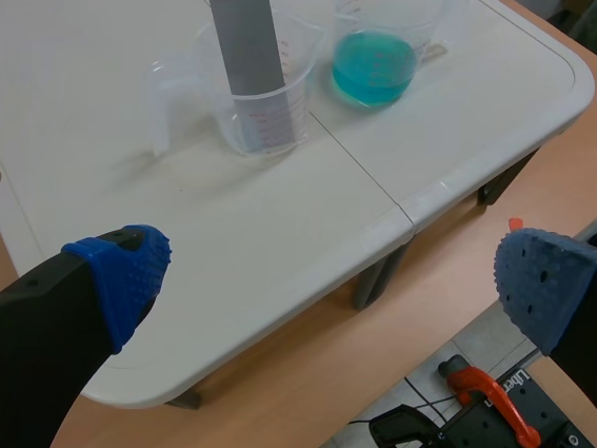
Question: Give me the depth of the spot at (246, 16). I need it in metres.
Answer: 0.311 m

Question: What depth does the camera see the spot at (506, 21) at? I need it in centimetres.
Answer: 45.2 cm

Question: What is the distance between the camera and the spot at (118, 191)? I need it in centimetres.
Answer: 34.2 cm

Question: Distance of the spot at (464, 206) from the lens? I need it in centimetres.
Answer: 61.3 cm

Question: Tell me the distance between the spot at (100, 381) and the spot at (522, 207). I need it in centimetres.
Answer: 59.7 cm

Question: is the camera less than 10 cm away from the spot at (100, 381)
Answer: no

